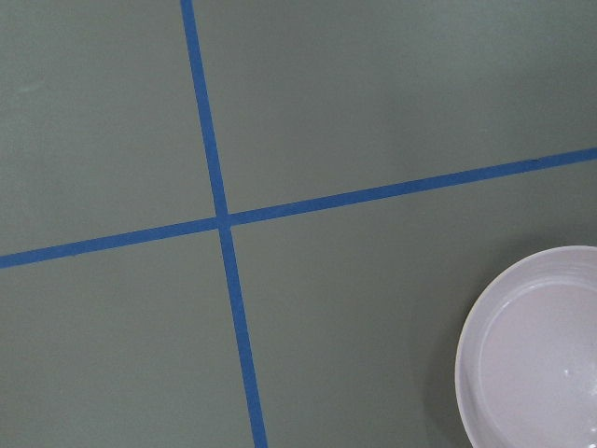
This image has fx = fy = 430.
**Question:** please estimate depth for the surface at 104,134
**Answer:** around 14.3 in

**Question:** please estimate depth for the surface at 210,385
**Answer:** around 13.5 in

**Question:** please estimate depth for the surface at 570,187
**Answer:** around 14.3 in

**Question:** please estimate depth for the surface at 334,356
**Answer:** around 13.7 in

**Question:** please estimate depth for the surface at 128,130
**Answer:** around 14.3 in

